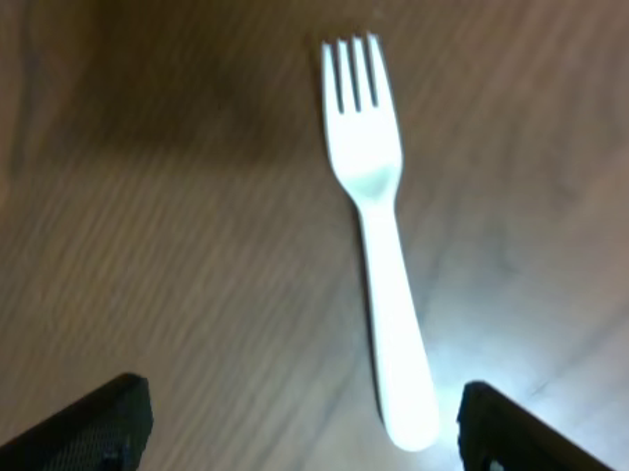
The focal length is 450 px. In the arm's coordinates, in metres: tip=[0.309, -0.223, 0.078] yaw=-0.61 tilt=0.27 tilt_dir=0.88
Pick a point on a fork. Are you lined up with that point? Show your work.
Fork: at (358, 110)
Spot straight below the gripper: (297, 301)
Error right in the image ≈ 0.021 m
Error up in the image ≈ 0.072 m
Image right, in the arm's axes = (cos(yaw), sin(yaw)) = (cos(-0.61), sin(-0.61)) = (0.820, -0.573)
Image up, in the arm's axes = (-sin(yaw), cos(yaw)) = (0.573, 0.820)
Move = error right · image right + error up · image up = 0.021 · (0.820, -0.573) + 0.072 · (0.573, 0.820) = (0.058, 0.047) m
Target = tip + move = (0.309, -0.223) + (0.058, 0.047) = (0.367, -0.176) m
Length of the move = √(0.058² + 0.047²) = 0.075 m
Lined up (within 0.02 m)? 0.075 ≥ 0.02, so no
